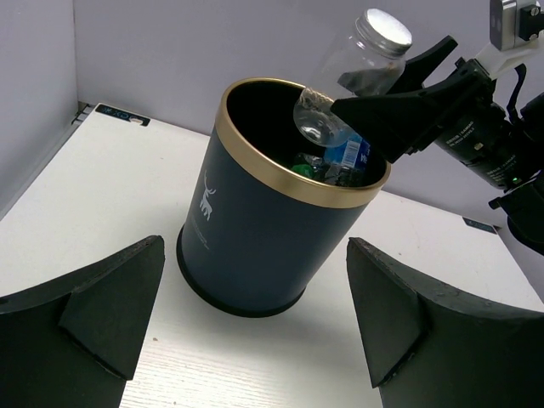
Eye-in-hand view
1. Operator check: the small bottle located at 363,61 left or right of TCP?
Right
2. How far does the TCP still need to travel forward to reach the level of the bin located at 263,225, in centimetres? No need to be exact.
14 centimetres
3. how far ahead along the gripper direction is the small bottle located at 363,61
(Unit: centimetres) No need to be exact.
21 centimetres
